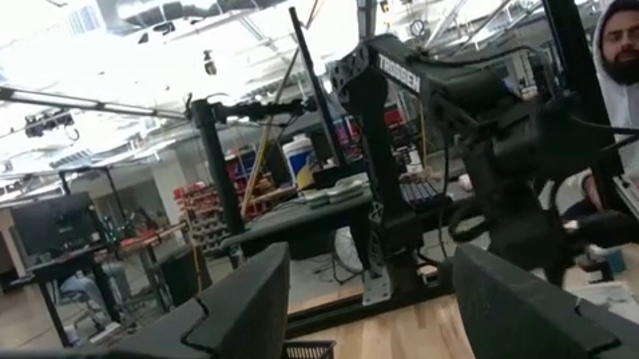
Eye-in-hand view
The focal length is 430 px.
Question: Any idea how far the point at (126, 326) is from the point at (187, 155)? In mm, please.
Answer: roughly 1707 mm

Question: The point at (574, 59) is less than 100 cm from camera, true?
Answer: Yes

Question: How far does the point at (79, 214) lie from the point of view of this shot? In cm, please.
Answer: Close to 320.3 cm.

